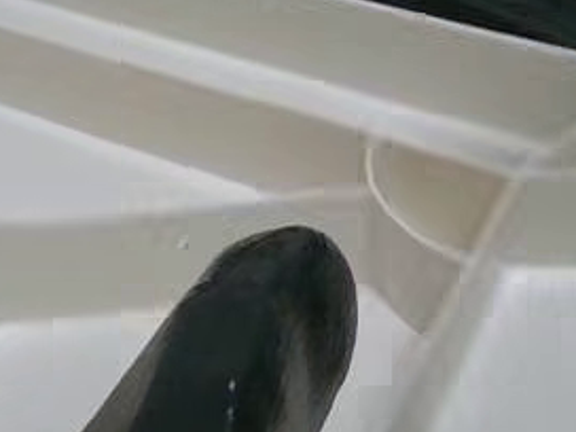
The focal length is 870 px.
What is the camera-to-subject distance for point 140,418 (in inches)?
2.62

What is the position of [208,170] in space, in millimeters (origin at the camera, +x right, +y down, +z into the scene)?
(-21, -13, 240)

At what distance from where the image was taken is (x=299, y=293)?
8.3 centimetres

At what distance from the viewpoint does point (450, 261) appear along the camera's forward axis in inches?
7.18

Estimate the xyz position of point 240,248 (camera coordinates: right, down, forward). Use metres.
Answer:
(-0.005, 0.003, 0.089)

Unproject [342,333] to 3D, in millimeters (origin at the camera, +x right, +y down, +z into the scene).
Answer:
(6, 13, 95)

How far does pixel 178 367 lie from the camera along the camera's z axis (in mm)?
70

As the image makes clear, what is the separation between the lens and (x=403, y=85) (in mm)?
226

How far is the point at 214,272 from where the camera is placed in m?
0.084

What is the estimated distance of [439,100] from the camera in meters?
0.222

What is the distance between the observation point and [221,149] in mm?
239

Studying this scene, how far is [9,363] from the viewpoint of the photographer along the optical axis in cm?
19.6
